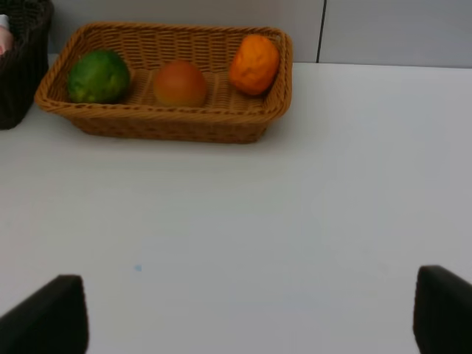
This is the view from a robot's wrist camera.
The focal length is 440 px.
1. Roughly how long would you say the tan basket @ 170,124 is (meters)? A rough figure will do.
0.30 m
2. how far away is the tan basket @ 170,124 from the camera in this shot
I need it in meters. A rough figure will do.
0.52 m
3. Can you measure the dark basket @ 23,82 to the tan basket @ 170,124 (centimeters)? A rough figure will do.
21 cm
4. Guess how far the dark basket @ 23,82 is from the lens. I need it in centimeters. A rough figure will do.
57 cm
